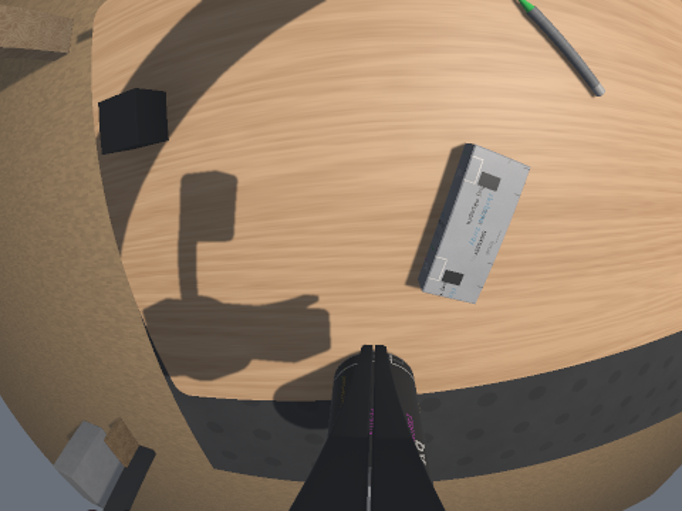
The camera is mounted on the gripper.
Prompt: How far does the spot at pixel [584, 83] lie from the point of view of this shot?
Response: Roughly 0.150 metres

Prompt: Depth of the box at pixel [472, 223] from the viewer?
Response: Roughly 0.176 metres

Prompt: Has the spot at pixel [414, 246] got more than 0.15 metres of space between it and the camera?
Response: Yes

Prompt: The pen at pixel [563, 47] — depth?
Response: Roughly 0.139 metres

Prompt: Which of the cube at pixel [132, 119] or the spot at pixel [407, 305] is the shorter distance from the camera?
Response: The cube at pixel [132, 119]

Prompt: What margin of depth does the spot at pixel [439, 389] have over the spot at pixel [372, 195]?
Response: Roughly 0.056 metres

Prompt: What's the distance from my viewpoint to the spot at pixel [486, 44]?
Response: Roughly 0.153 metres

